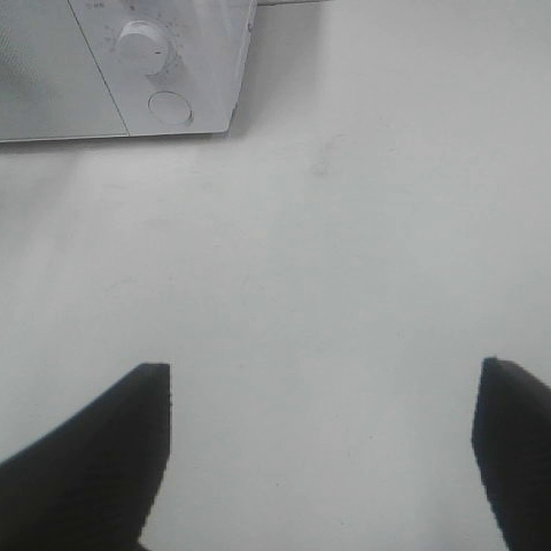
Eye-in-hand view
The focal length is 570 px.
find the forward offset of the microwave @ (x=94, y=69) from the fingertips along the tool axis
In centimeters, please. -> 38.1 cm.
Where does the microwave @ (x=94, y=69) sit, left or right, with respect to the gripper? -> Left.
